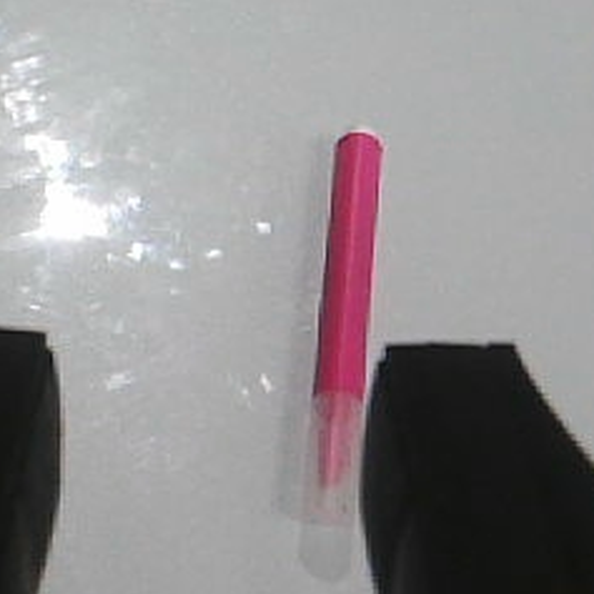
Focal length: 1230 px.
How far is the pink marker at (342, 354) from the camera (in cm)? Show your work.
Actual size ≈ 12.5 cm
Opposite edges: (331, 518), (359, 130)
Apparent size = √((359 - 331)² + (518 - 130)²) = 389 px
Depth = focal length · actual size / apparent size = 1230 · 12.5 / 389 = 39.5 cm
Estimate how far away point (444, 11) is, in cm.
46.2
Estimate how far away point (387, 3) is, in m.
0.461
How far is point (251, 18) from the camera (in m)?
0.451
